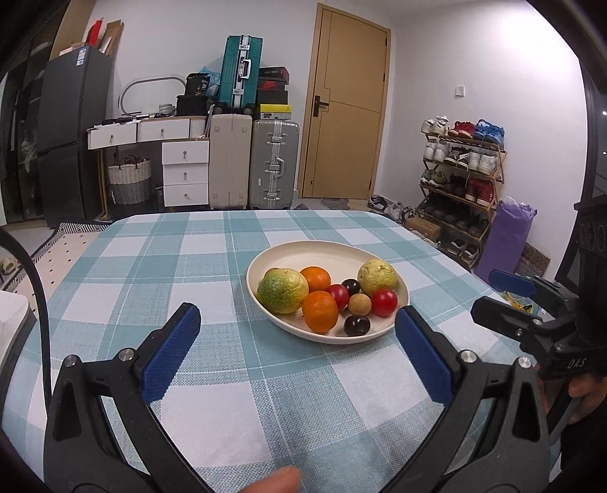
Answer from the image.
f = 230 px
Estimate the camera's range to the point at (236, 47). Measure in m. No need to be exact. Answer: That's 1.32 m.
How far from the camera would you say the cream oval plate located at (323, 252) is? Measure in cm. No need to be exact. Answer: The camera is 36 cm from the cream oval plate located at (323, 252).
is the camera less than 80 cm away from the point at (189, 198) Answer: Nope.
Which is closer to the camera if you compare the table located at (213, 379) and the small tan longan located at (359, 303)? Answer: Should be the table.
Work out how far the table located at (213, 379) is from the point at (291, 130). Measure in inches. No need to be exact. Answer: I get 71 in.
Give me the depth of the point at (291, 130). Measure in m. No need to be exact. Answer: Its depth is about 1.69 m.
